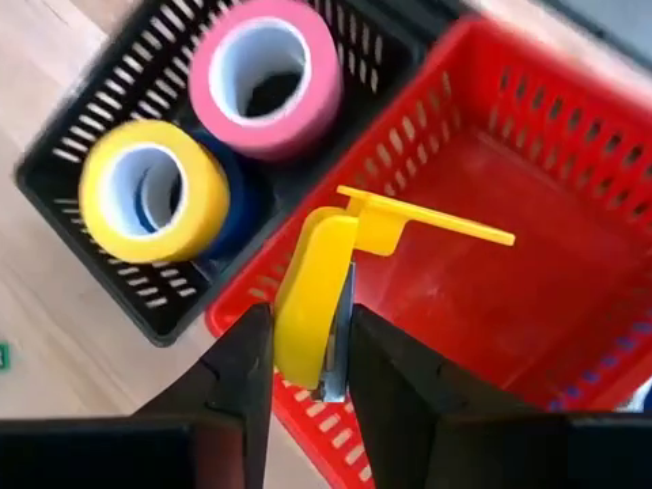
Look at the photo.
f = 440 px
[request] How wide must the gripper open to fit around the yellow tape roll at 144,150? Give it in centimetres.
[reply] It measures about 6.6 centimetres.
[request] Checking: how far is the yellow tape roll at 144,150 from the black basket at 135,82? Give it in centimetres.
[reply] Roughly 4.4 centimetres.
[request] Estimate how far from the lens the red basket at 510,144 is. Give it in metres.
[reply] Somewhere near 0.186 metres.
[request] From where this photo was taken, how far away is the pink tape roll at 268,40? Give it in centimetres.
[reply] Roughly 18.2 centimetres from the viewpoint.
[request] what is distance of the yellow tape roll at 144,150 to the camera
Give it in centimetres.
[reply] Somewhere near 18.8 centimetres.
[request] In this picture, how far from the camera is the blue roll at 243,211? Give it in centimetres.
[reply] Looks like 20.1 centimetres.
